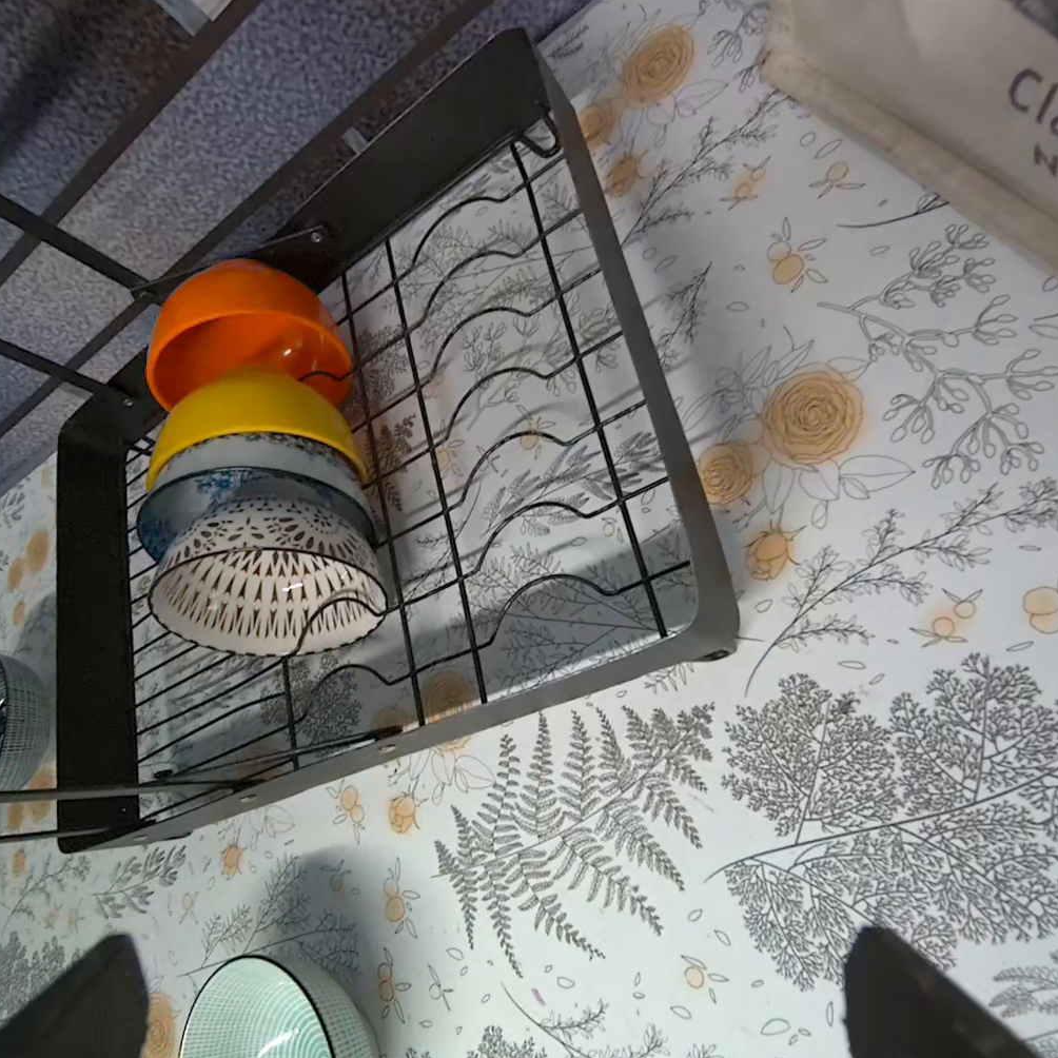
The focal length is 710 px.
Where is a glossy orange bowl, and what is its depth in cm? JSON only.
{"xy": [243, 318], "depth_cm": 37.6}
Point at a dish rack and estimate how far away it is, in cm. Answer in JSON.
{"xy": [546, 539], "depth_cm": 35.3}
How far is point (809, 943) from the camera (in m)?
0.27
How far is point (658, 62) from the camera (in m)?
0.37
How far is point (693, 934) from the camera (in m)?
0.29
